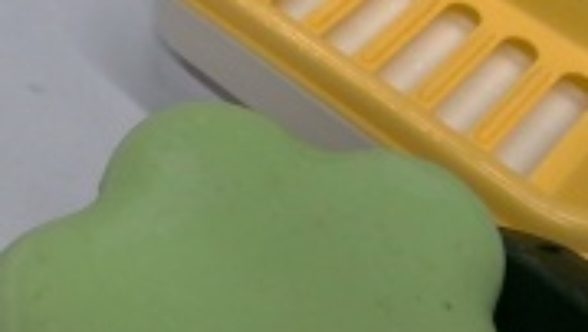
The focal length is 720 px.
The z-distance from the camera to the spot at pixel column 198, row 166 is 8.1 cm.
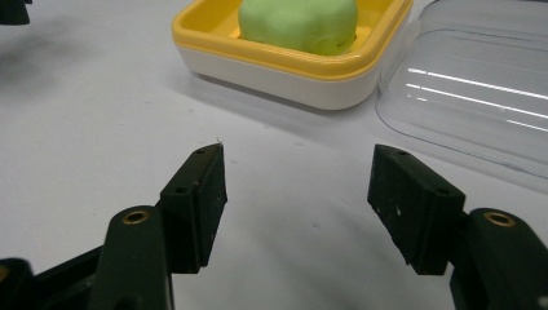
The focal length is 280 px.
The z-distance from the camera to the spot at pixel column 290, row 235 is 11.9 cm.
